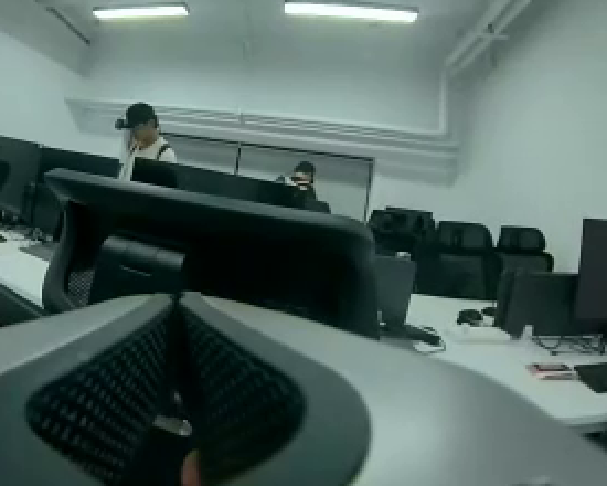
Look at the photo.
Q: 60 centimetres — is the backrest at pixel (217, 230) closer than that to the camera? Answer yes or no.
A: Yes
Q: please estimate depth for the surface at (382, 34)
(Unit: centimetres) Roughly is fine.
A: About 378 centimetres
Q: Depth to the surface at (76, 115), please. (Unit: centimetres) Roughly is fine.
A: About 407 centimetres
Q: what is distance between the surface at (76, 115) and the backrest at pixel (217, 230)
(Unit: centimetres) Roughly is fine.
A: About 541 centimetres
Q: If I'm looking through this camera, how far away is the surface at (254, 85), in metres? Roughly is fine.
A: About 3.97 metres
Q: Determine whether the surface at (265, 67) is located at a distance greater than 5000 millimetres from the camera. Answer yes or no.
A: No
